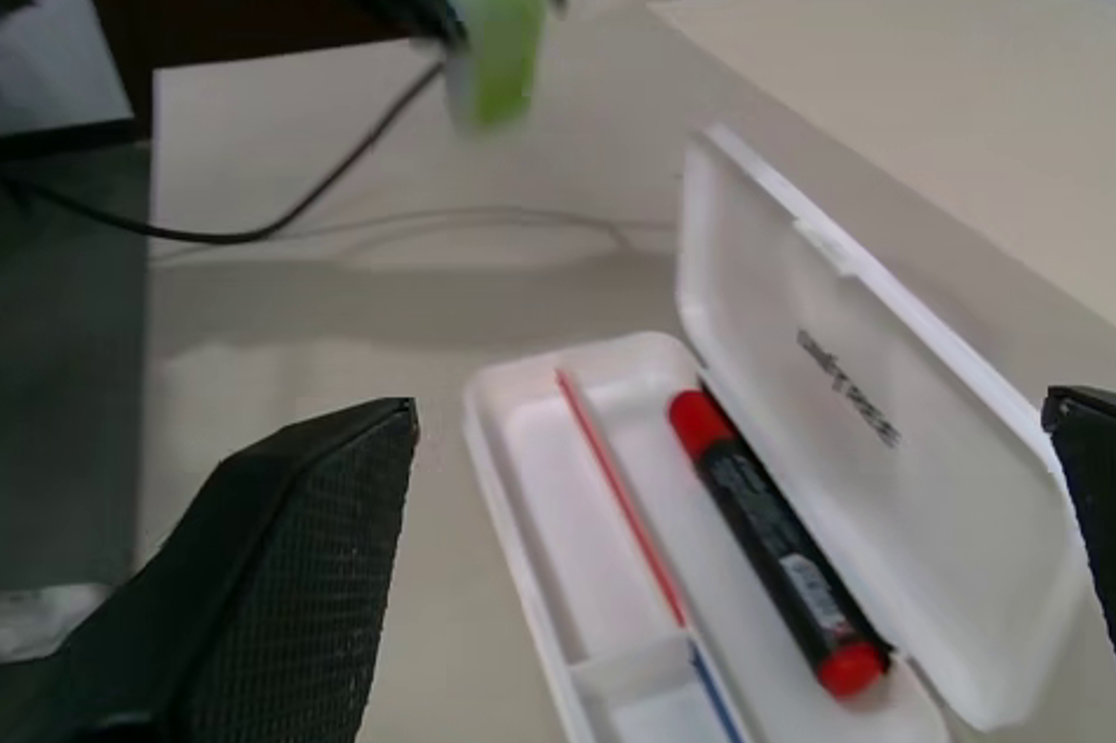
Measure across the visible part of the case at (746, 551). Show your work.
Actual size ≈ 14.0 cm
Edges: (569, 740), (952, 332)
Apparent size = √((952 - 569)² + (740 - 332)²) = 560 px
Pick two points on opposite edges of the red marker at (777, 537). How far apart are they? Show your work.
Actual size ≈ 1.9 cm
Edges: (748, 558), (800, 522)
Apparent size = √((800 - 748)² + (558 - 522)²) = 63 px
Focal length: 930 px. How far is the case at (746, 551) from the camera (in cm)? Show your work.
Distance = focal length × actual size / apparent size = 930 × 14.0 / 560 = 23.2 cm
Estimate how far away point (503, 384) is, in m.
0.35
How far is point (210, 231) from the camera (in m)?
0.46
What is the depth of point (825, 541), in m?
0.29
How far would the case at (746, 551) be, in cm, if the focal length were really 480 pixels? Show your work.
Distance = focal length × actual size / apparent size = 480 × 14.0 / 560 = 12.0 cm
